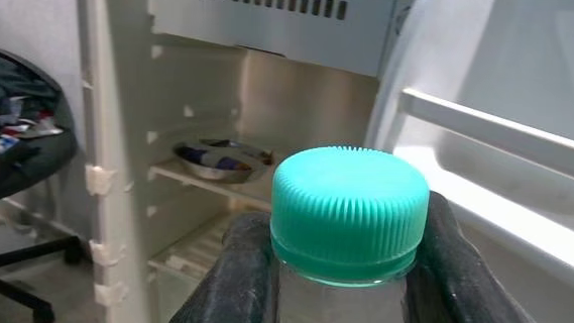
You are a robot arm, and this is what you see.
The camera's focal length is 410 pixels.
What's the actual width across the green cap? In cm, please. Number only.
Answer:
2.8
how far away is the green cap from the camera in this shot
In cm, please. Number only.
Answer:
6.5
